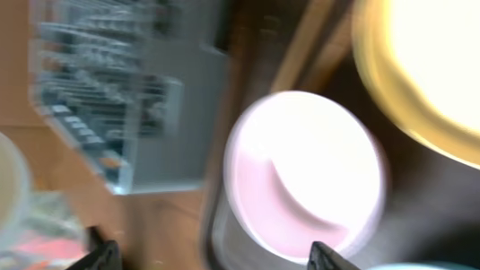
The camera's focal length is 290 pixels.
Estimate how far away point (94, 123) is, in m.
0.521
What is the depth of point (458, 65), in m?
0.168
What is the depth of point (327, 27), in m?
0.225
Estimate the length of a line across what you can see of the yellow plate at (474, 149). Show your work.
Physical size ≈ 12.4 cm
Edge pixels: (354, 17), (475, 167)
Size in the image = √((475 - 354)² + (167 - 17)²) = 193 px
